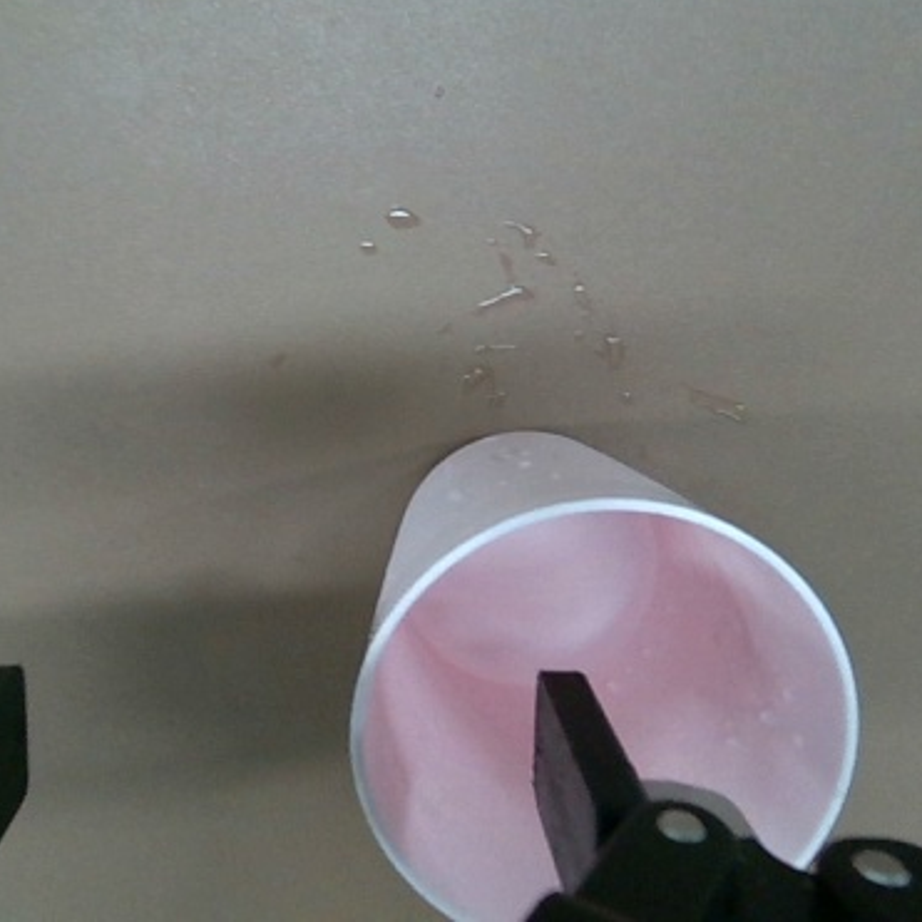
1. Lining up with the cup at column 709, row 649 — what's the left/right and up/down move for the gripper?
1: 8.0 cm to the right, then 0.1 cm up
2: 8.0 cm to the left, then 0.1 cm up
1: 8.0 cm to the right, then 0.1 cm up
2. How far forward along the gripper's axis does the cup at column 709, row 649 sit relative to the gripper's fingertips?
1.8 cm
